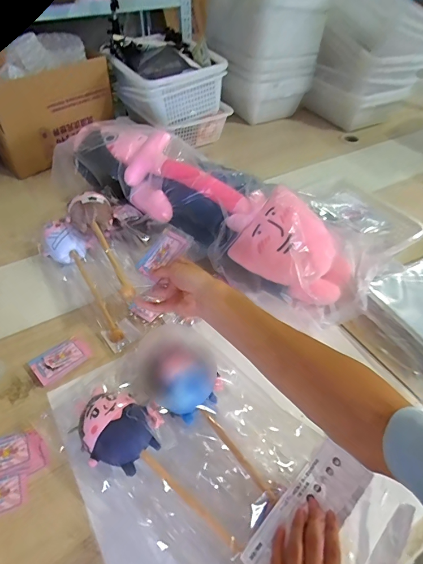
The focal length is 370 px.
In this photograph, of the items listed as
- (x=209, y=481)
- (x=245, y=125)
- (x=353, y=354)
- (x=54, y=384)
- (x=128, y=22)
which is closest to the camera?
(x=209, y=481)

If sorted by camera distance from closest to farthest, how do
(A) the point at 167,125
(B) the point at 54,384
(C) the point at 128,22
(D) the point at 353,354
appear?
(B) the point at 54,384 < (D) the point at 353,354 < (A) the point at 167,125 < (C) the point at 128,22

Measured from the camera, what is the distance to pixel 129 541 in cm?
45.5

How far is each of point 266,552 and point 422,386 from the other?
0.351 m

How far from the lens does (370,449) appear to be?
1.163 feet

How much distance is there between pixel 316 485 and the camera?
0.482m

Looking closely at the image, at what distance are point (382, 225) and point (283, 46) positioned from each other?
72.7cm

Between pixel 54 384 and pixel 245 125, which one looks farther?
pixel 245 125

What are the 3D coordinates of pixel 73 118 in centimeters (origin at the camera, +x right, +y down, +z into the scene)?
(-40.1, -47.5, 107.6)

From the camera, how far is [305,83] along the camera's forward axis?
131.7 centimetres

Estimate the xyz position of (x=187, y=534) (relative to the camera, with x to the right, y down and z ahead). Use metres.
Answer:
(-0.029, 0.306, 0.448)

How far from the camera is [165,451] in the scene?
19.89 inches

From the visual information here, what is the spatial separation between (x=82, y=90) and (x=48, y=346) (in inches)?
30.33

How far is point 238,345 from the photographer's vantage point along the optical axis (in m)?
0.477

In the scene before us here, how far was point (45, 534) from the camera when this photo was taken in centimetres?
46.8

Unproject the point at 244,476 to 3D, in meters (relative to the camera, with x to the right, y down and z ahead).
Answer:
(0.043, 0.257, 0.487)

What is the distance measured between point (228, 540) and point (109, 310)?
1.365 feet

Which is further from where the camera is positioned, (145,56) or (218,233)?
(145,56)

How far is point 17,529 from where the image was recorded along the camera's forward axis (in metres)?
0.470

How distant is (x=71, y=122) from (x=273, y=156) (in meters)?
0.718

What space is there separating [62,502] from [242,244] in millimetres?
480

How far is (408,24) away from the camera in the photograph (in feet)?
3.893

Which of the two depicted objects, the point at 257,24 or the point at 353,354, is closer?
the point at 353,354
